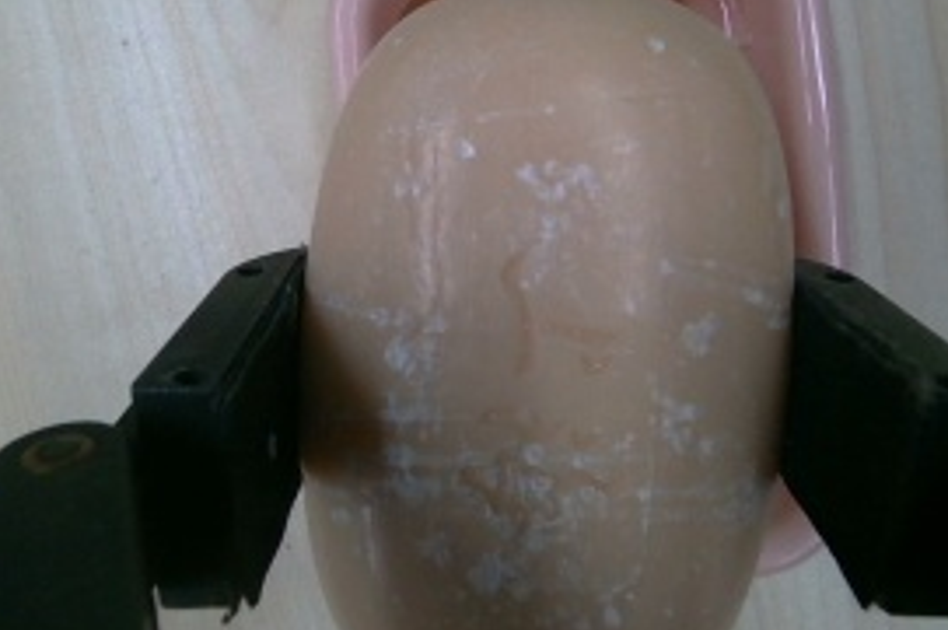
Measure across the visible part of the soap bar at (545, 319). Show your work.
True span ≈ 4.8 cm
Endpoints: (306, 313), (785, 327)
Span in pixels = √((785 - 306)² + (327 - 313)²) = 479 px
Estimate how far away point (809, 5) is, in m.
0.124
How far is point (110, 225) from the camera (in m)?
0.166
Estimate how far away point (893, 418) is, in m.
0.068
